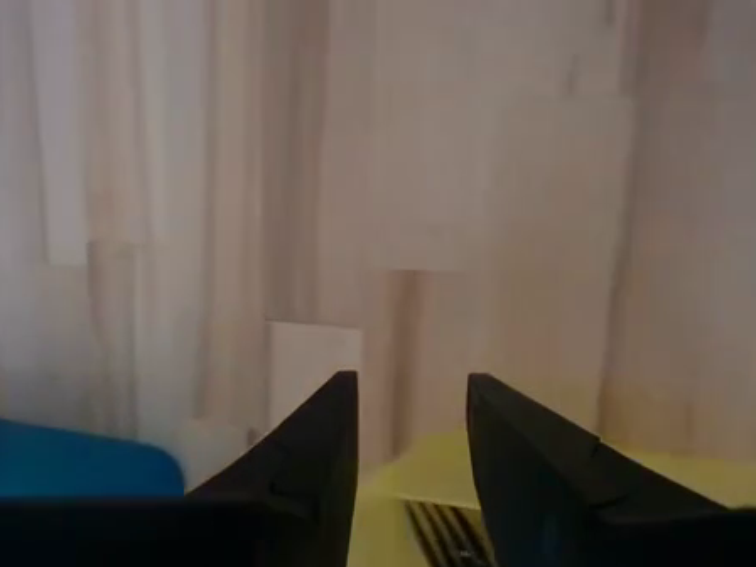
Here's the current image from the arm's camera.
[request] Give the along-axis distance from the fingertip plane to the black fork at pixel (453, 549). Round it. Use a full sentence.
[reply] The fingertips would draw level with the black fork at pixel (453, 549) after a forward move of 0.08m.
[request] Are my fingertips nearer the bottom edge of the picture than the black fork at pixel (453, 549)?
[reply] No.
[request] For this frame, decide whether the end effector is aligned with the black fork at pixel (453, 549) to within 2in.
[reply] No.
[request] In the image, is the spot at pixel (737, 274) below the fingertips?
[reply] No.
